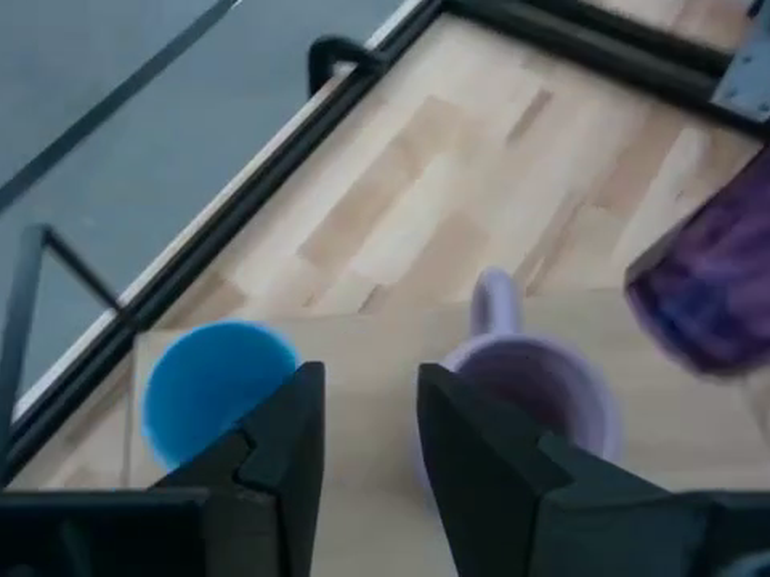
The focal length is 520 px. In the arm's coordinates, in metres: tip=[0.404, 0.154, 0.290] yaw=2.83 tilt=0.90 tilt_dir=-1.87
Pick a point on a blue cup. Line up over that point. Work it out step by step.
Blue cup: at (215, 385)
Spot straight below the gripper: (347, 530)
Offset right in the picture: about -0.076 m
Offset up in the picture: about 0.071 m
Picture right, in the arm's axes = (cos(yaw), sin(yaw)) = (cos(2.83), sin(2.83)) = (-0.952, 0.307)
Picture up, in the arm's axes = (-sin(yaw), cos(yaw)) = (-0.307, -0.952)
Move = offset right * picture right + offset up * picture up = -0.076 * (-0.952, 0.307) + 0.071 * (-0.307, -0.952) = (0.051, -0.091) m
Goal = tip + move = (0.404, 0.154) + (0.051, -0.091) = (0.455, 0.063) m
Length of the move = sqrt(0.051^2 + (-0.091)^2) = 0.104 m
Lined up to begin with (within 0.02 m)? 0.104 >= 0.02, so no
